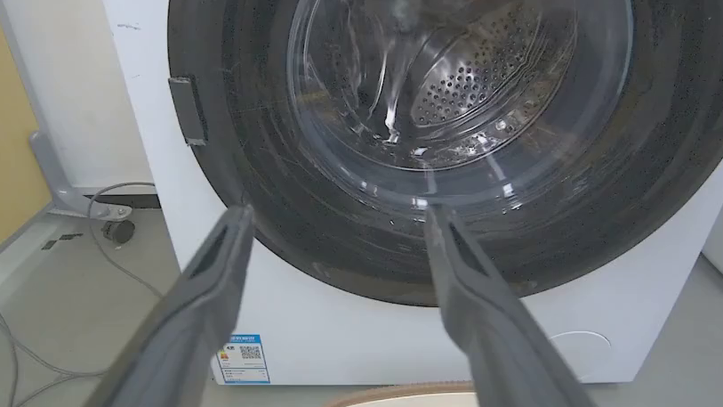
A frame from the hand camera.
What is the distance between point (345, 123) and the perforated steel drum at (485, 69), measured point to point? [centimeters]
Roughly 15.1 centimeters.

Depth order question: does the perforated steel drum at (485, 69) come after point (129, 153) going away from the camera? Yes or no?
no

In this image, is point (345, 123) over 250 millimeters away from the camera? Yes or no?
yes

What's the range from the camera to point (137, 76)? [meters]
I'd estimate 0.386 meters.

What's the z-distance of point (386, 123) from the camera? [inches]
I'd say 18.2 inches.

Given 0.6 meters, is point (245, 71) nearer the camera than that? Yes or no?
yes

